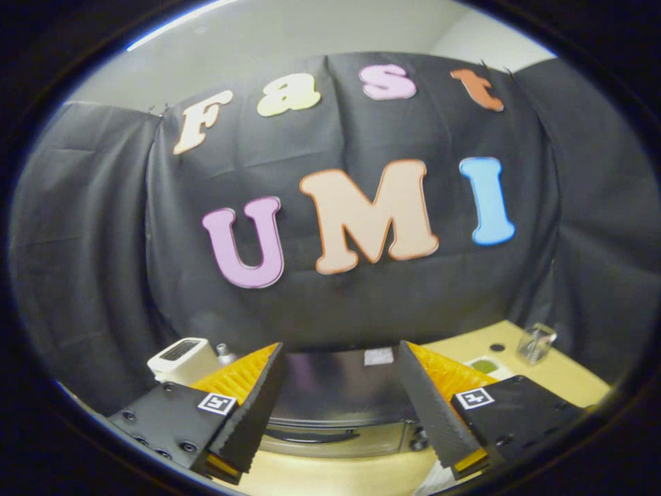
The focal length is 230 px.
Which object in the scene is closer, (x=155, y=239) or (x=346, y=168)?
(x=346, y=168)

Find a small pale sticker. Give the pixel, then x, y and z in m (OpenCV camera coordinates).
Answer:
(377, 356), at (0.082, 0.223, 0.355)

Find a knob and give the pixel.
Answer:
(416, 435)

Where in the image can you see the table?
[339,476]

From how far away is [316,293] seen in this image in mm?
654

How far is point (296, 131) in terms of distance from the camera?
2.083ft

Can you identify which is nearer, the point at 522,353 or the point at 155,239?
the point at 522,353

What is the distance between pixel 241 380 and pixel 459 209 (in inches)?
27.35

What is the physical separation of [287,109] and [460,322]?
1029mm

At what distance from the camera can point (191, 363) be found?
1.383 feet

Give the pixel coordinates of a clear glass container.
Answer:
(536, 342)

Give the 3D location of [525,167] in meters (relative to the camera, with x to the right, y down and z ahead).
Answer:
(0.712, -0.359, 0.549)

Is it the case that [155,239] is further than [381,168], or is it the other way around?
[155,239]

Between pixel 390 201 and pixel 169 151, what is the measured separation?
3.139 ft

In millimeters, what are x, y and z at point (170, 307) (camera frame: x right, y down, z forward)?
(-673, 272, 736)

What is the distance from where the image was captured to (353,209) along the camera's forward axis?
24.00 inches

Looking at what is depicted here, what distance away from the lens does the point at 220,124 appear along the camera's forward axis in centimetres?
67.6

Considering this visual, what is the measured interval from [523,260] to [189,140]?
1.393 metres

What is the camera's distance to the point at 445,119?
57.0 cm

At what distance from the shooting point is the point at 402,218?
0.601 meters

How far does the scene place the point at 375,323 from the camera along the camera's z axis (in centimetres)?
64.7
